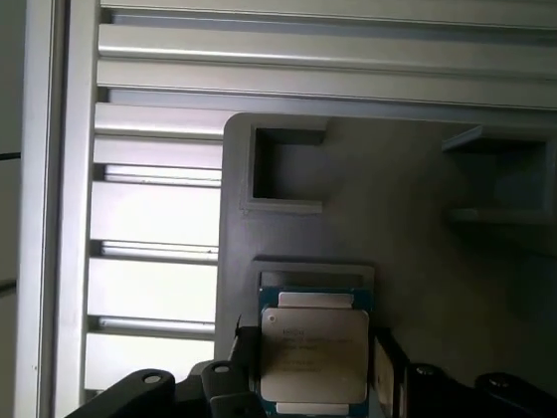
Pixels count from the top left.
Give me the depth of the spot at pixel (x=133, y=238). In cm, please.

Somewhere near 20 cm.

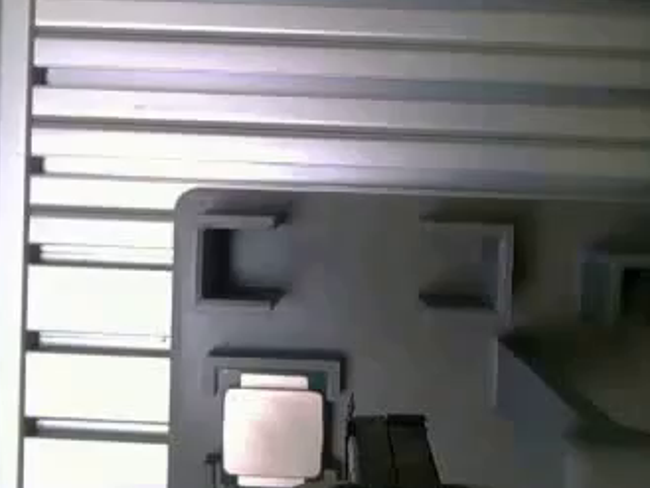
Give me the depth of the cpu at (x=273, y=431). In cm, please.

Somewhere near 33 cm.

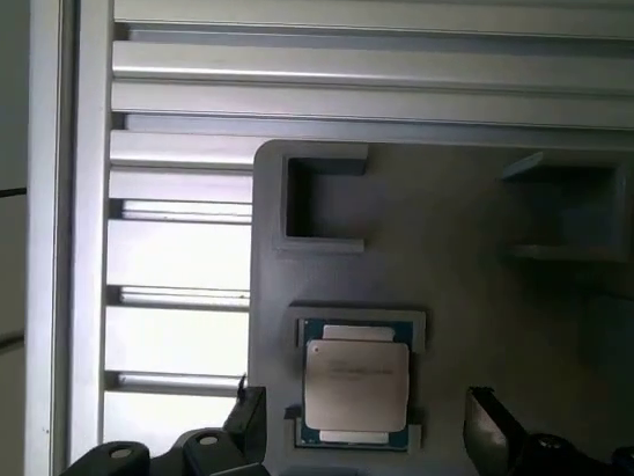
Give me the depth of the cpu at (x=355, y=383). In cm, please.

Somewhere near 18 cm.

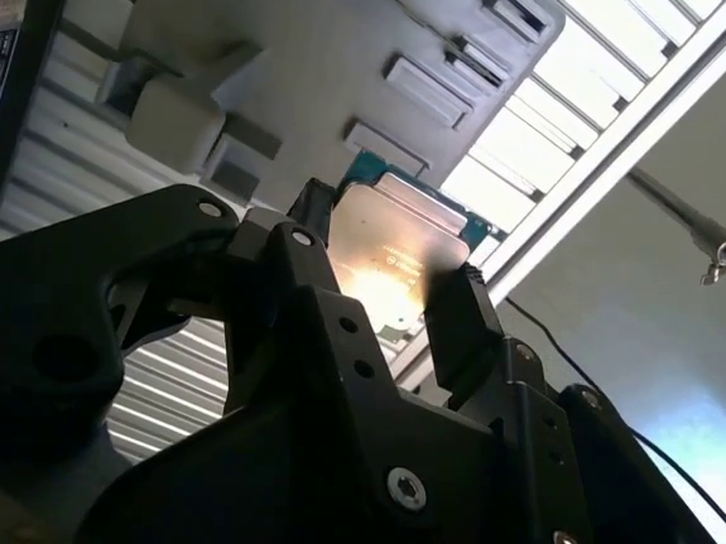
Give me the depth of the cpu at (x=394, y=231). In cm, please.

Somewhere near 14 cm.

